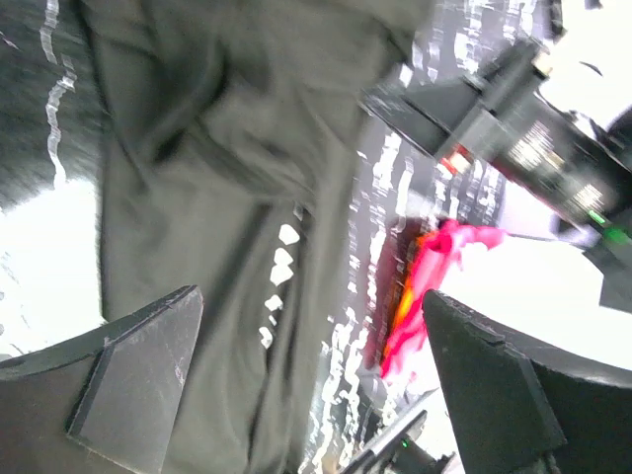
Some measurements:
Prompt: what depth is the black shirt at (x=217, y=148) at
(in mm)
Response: 229 mm

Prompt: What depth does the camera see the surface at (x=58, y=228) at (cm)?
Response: 19.3 cm

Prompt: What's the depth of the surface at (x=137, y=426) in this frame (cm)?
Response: 9.3 cm

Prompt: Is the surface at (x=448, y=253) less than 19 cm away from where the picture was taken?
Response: no

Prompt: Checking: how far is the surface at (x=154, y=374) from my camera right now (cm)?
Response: 10.2 cm

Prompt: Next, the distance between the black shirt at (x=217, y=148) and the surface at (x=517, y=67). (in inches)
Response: 7.7 in

